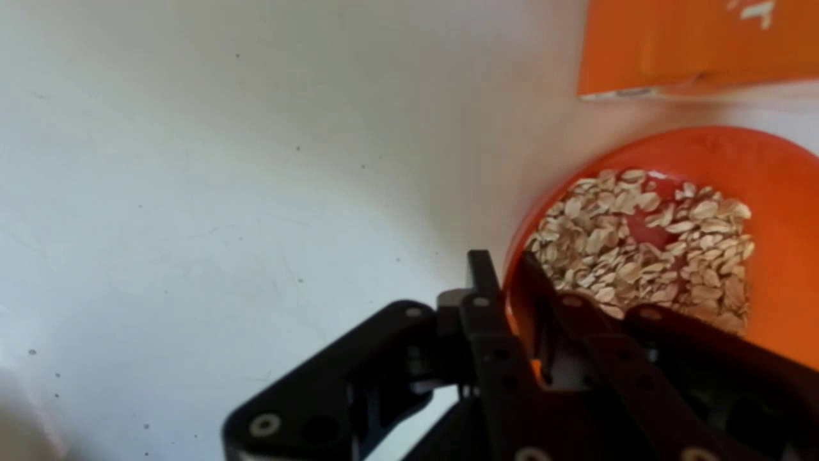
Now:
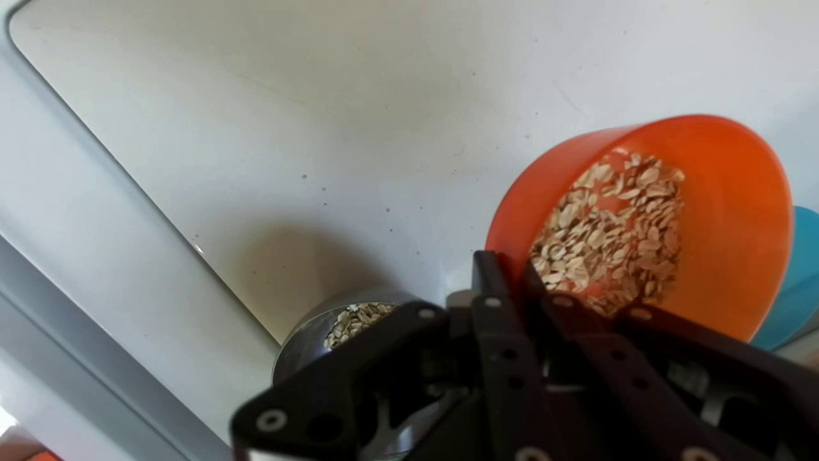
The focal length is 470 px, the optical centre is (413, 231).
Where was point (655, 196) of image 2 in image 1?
moved
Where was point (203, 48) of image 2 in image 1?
out of view
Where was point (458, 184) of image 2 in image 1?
hidden
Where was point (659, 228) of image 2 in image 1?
moved
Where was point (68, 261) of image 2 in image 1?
out of view
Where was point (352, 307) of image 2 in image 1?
out of view
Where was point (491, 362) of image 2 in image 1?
on the gripper
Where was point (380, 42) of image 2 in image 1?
[172, 204]
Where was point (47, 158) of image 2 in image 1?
out of view
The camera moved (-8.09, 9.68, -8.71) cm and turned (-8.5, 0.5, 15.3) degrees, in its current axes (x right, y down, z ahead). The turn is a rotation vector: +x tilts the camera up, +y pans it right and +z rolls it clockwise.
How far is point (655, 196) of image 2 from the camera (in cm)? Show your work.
Match in image 1: it moved, so can't triangulate
Depth ≈ 19.6 cm
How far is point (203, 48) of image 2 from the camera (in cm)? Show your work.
Match in image 1: out of view, so can't triangulate
Depth ≈ 26.5 cm
